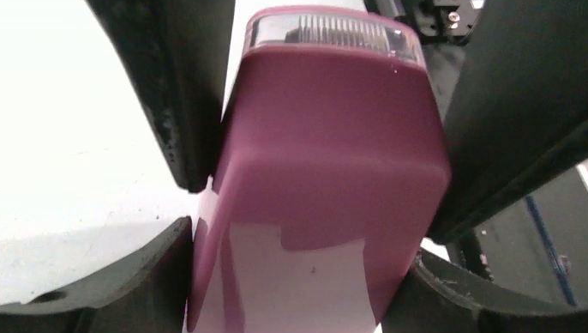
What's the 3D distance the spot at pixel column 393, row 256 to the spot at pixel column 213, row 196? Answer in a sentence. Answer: They're about 4.2cm apart.
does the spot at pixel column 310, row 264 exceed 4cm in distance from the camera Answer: yes
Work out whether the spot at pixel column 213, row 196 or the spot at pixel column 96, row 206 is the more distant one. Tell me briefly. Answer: The spot at pixel column 96, row 206, by depth.
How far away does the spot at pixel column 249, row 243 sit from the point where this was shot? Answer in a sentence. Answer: The depth is 7.8cm.
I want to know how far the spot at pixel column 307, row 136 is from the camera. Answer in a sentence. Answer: The depth is 6.7cm.
